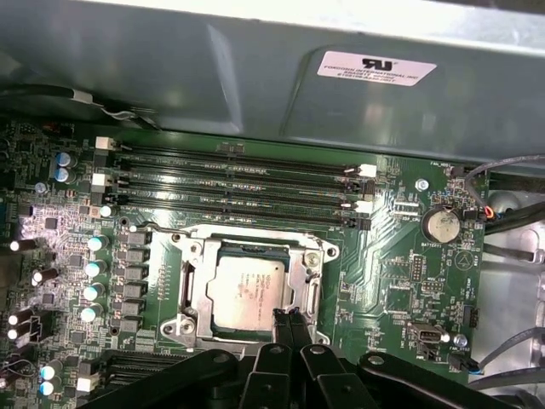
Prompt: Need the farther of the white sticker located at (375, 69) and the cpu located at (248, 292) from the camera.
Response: Looks like the cpu.

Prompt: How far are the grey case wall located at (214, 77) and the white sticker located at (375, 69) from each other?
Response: Best guess: 59 mm.

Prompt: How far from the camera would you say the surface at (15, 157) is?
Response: 201 mm, roughly.

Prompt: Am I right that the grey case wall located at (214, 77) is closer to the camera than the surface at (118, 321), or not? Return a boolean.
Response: true

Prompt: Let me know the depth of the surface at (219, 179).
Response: It's 204 mm away.

